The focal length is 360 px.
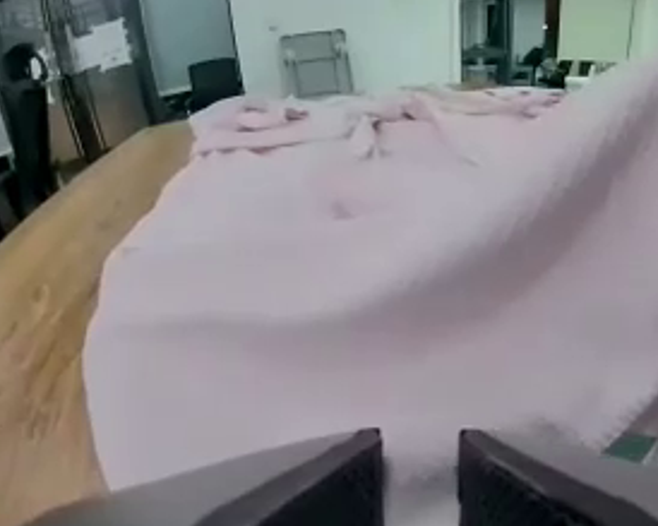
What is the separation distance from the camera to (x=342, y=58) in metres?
3.36

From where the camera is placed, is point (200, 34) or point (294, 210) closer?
point (294, 210)

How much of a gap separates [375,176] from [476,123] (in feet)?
0.69

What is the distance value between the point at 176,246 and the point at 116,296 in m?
0.05

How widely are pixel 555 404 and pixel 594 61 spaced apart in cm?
627.6

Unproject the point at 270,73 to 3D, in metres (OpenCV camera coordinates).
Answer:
(-0.631, -1.850, 3.391)

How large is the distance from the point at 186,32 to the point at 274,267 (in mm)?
4141

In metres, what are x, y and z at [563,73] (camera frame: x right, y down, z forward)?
(3.229, -2.778, 4.107)

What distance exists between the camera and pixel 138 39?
3.21 meters

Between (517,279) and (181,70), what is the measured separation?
13.908 ft

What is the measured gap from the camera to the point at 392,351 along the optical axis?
0.11m

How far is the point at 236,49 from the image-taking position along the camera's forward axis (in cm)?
324.4

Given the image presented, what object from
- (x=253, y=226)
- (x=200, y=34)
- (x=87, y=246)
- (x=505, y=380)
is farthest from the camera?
(x=200, y=34)

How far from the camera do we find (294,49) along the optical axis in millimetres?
3272

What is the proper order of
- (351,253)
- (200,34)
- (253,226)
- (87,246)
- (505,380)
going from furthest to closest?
(200,34) > (87,246) > (253,226) > (351,253) > (505,380)

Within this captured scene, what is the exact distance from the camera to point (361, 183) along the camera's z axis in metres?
0.29

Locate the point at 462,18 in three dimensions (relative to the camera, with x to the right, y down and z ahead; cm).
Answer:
(148.4, -299.7, 367.0)

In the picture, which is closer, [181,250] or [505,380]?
[505,380]

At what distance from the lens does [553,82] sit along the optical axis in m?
4.19

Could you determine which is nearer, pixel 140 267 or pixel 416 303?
pixel 416 303

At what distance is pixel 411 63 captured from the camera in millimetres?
3569

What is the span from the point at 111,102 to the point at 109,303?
13.983 ft

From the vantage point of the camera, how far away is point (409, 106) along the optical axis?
1.534ft
